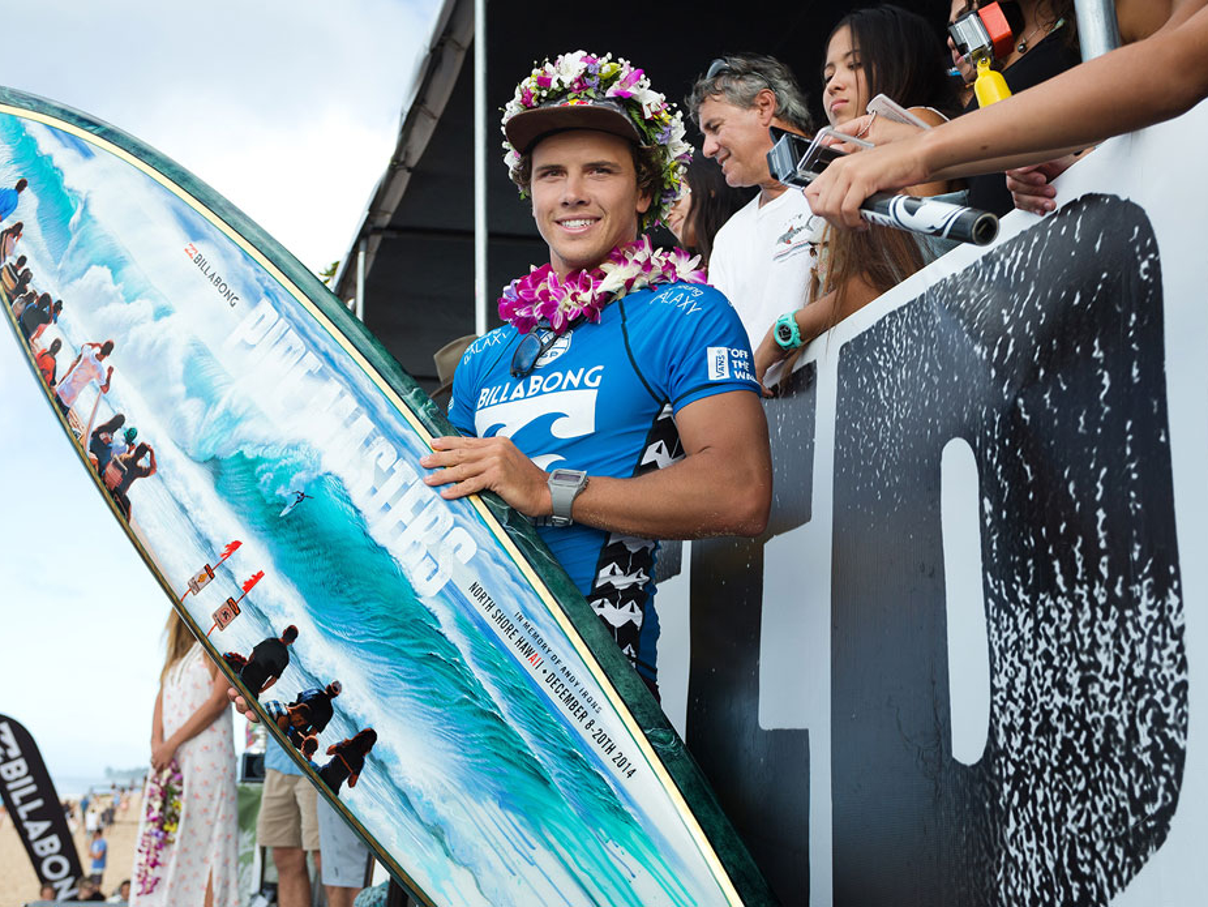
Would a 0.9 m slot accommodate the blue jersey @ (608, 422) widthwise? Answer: Yes.
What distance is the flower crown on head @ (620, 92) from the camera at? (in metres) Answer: 2.17 m.
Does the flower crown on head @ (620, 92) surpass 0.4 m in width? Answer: No.
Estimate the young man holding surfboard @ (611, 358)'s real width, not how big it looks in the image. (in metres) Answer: 0.39 m.
